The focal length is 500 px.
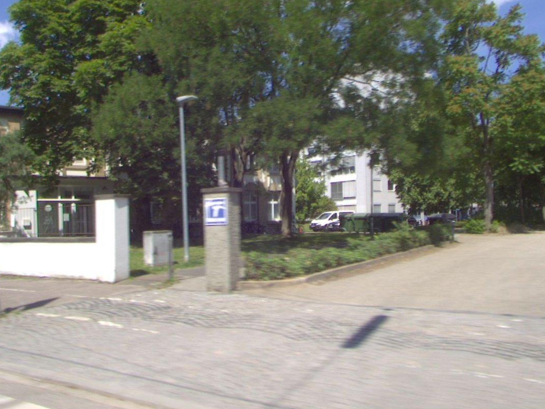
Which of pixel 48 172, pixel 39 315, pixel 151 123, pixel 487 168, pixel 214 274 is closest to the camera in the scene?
pixel 39 315

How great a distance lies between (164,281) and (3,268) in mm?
5226

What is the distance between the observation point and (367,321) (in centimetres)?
735

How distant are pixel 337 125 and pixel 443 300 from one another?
8013 millimetres

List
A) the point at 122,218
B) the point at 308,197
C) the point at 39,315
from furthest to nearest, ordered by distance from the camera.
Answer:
the point at 308,197, the point at 122,218, the point at 39,315

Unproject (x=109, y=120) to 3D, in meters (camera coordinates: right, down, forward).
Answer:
(-6.06, -3.00, 18.50)

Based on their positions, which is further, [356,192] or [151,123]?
[356,192]

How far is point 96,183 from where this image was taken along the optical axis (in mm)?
29605

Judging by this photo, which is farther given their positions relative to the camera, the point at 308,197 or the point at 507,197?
the point at 308,197

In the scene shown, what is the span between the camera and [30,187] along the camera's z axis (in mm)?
22696

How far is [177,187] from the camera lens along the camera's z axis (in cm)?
1991

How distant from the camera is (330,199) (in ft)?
214

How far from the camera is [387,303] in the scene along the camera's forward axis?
8530 millimetres

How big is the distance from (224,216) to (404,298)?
3.58 m

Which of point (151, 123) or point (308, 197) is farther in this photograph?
point (308, 197)

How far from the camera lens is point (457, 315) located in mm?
7552

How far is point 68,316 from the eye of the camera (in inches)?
304

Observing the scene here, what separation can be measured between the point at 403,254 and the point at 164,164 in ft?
31.7

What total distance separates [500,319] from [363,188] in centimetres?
5886

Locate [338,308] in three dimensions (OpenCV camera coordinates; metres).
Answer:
(1.06, 1.63, 8.30)

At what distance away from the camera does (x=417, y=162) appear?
19.9 meters

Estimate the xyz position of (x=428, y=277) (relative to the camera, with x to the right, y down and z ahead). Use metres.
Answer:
(3.67, 1.66, 12.21)

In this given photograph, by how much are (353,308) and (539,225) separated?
4094 centimetres
